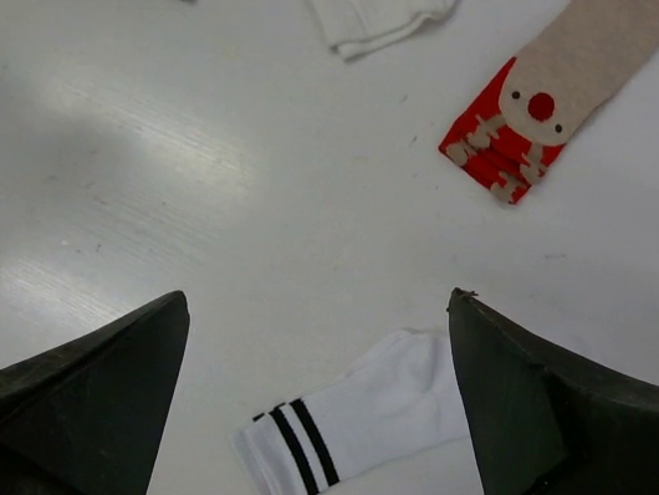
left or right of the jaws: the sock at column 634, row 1 right
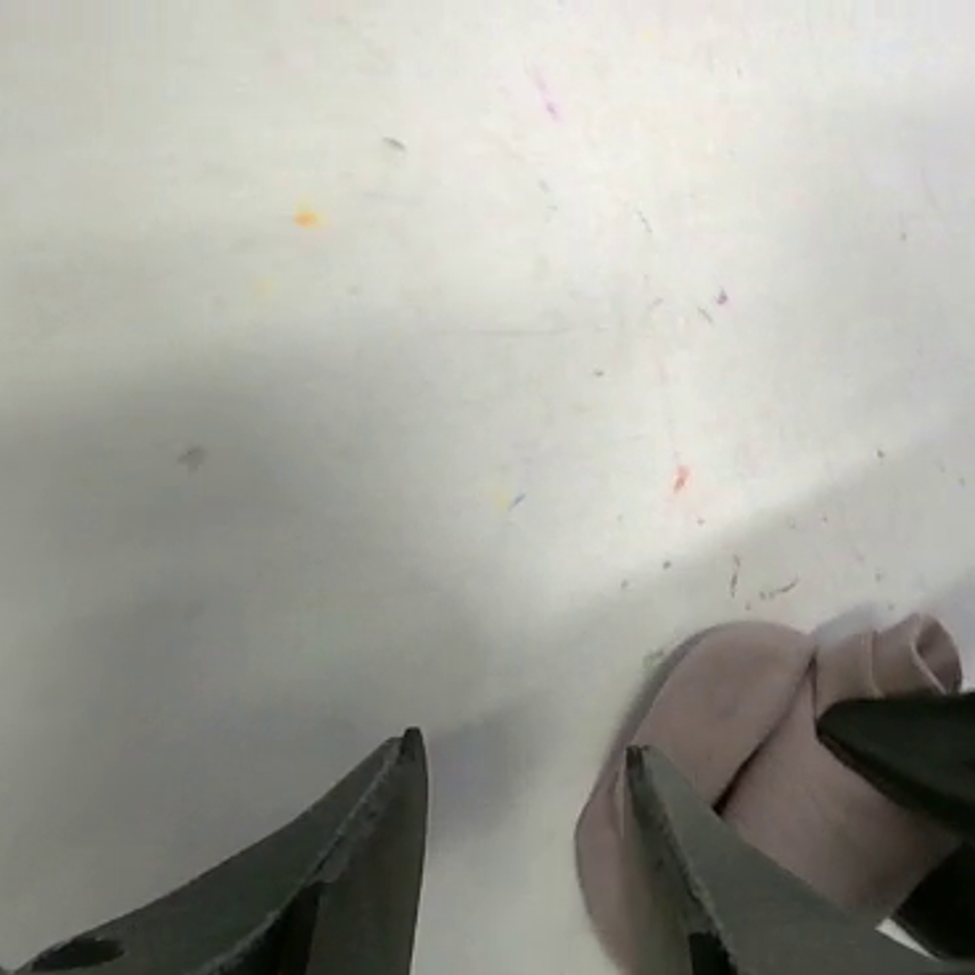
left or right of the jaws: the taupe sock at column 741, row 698 right
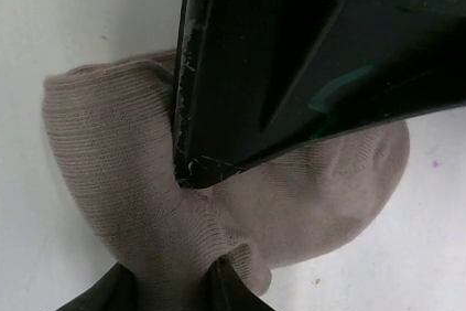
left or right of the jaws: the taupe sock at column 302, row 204 right
